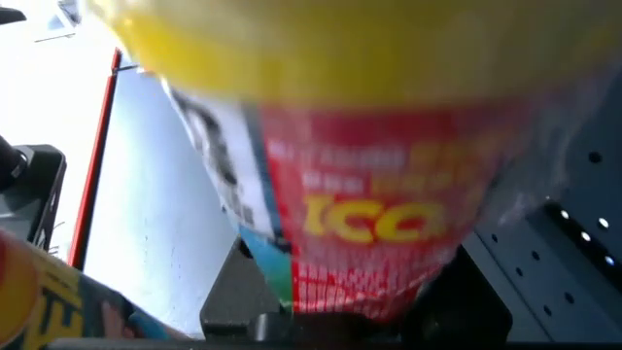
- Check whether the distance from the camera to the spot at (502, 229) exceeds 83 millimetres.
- yep
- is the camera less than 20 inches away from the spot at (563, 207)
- yep
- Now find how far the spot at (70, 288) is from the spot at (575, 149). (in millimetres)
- 233 millimetres
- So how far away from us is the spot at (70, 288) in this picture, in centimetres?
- 10.3 centimetres
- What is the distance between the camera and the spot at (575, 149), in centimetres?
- 16.6 centimetres
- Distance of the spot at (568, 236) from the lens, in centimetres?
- 17.3 centimetres
